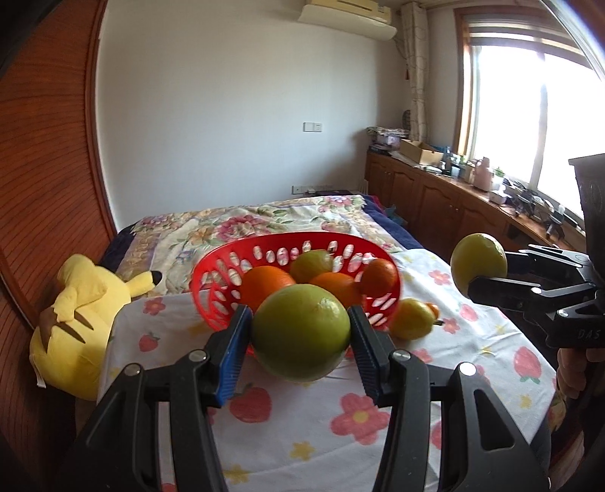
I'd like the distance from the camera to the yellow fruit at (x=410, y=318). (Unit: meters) Depth: 0.267 m.
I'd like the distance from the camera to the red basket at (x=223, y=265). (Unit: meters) Depth: 0.309 m.
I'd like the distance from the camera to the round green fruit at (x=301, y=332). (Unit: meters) Depth: 0.088 m.
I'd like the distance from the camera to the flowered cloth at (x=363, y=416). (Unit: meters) Depth: 0.202 m.
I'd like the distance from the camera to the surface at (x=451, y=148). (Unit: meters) Depth: 1.511 m.
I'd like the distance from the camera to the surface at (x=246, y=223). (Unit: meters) Depth: 1.135 m.
